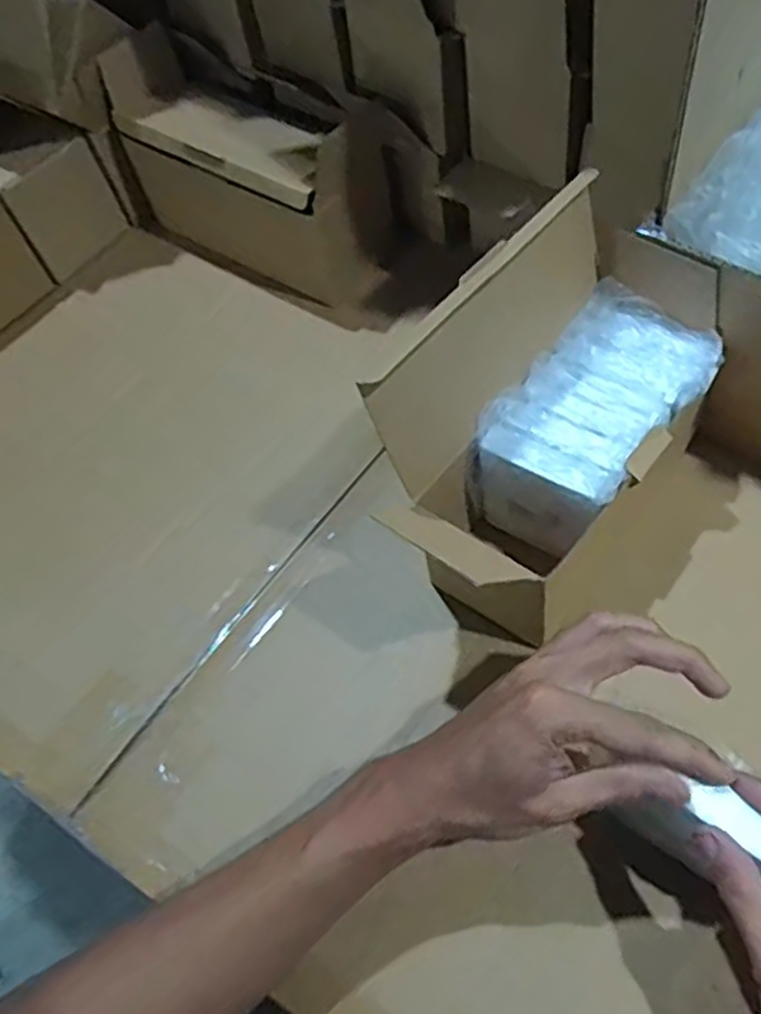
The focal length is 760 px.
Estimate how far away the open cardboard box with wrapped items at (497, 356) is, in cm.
47.8
